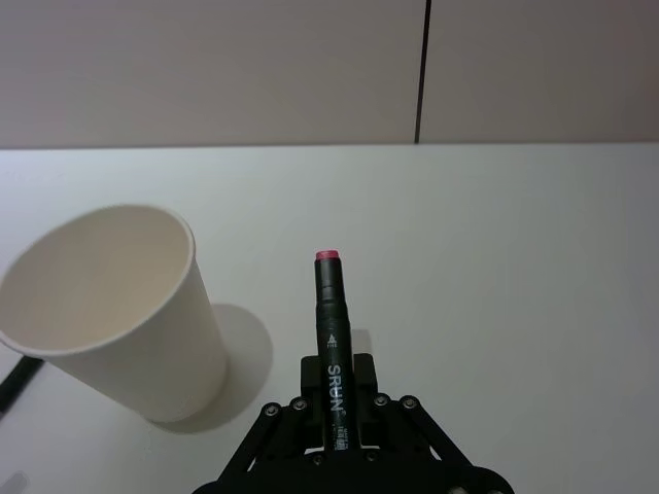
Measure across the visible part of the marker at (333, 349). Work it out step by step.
True size ~ 1.4 cm
Endpoints: (319, 351), (351, 348)
Size in the image = sqrt((351 - 319)**2 + (351 - 348)**2) = 32 px
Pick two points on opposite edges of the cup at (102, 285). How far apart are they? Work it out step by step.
True size ~ 11.6 cm
Endpoints: (29, 248), (223, 348)
Size in the image = sqrt((223 - 29)**2 + (348 - 248)**2) = 218 px
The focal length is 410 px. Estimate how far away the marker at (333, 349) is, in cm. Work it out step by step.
Distance from the camera = focal length * true size / size in the image = 410 * 1.4 / 32 = 17.9 cm
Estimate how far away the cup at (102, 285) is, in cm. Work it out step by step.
Distance from the camera = focal length * true size / size in the image = 410 * 11.6 / 218 = 21.8 cm
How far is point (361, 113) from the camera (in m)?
0.402
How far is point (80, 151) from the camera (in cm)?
45.1
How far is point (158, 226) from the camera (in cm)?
21.8
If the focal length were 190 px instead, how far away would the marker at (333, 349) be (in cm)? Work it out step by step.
Distance from the camera = focal length * true size / size in the image = 190 * 1.4 / 32 = 8.3 cm
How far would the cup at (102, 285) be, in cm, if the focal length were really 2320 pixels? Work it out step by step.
Distance from the camera = focal length * true size / size in the image = 2320 * 11.6 / 218 = 123.4 cm
